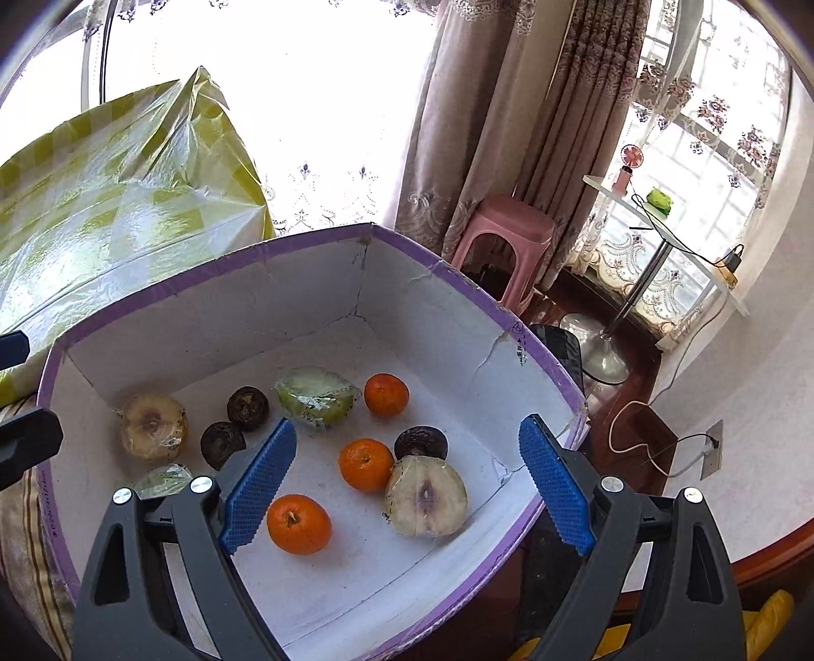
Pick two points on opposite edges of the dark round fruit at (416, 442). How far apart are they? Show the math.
True size ≈ 4.0 cm
Edge pixels: (395, 442), (447, 442)
Apparent size = 447 - 395 = 52 px
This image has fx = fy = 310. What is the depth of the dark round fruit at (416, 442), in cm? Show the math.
Distance = focal length · true size / apparent size = 310 · 4.0 / 52 = 23.8 cm
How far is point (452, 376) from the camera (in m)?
0.28
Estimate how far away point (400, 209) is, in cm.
107.1
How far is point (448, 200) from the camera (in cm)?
100.1
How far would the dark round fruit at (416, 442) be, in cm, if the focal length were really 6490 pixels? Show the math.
Distance = focal length · true size / apparent size = 6490 · 4.0 / 52 = 499.2 cm
